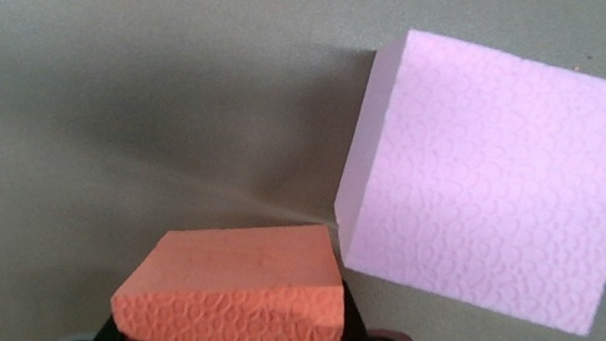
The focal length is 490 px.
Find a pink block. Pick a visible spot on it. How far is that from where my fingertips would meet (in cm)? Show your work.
Where the fingertips would meet: pixel (241, 300), depth ≈ 16.4 cm
Pink block: pixel (493, 166), depth ≈ 11.3 cm
Ahead = object depth - fingertip depth = 11.3 - 16.4 = -5.1 cm
Right of the fingertips ≈ 6.2 cm
Down from the fingertips ≈ -5.0 cm
Distance = √(ahead² + right² + down²) = √((-5.1)² + 6.2² + (-5.0)²) = 9.5 cm
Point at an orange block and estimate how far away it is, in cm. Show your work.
Pixel: (229, 315)
Edges: (115, 323), (342, 323)
Span in pixels = 342 - 115 = 227 px
Physical span ≈ 5.8 cm
Distance = focal length × physical span / span in pixels = 490 × 5.8 / 227 = 12.5 cm
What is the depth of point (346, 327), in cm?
12.5
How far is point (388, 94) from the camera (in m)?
0.117
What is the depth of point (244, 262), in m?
0.135
